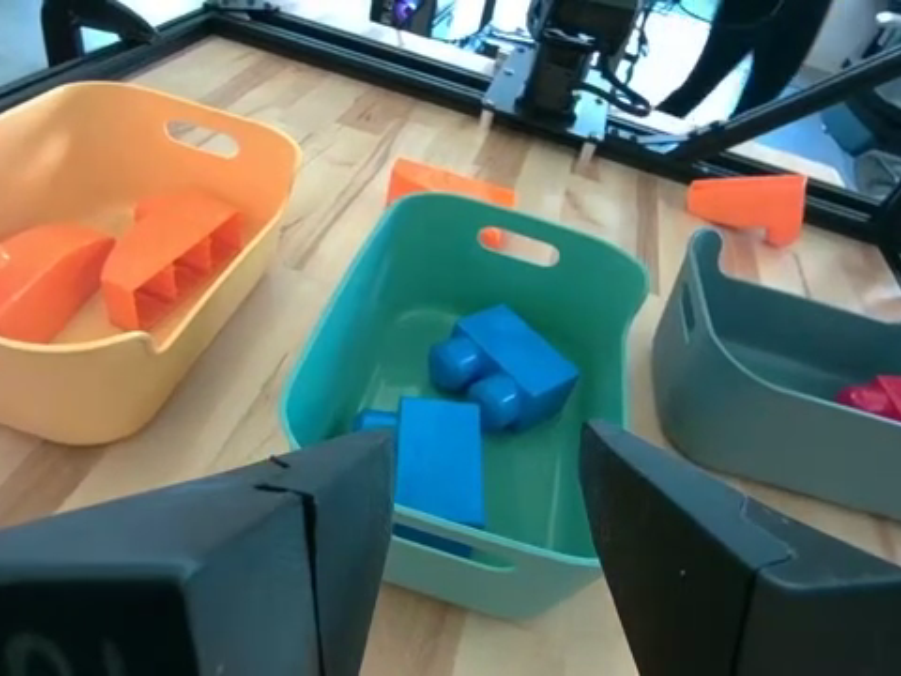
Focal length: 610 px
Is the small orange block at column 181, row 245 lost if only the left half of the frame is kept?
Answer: no
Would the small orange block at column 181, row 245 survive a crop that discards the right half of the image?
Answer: yes
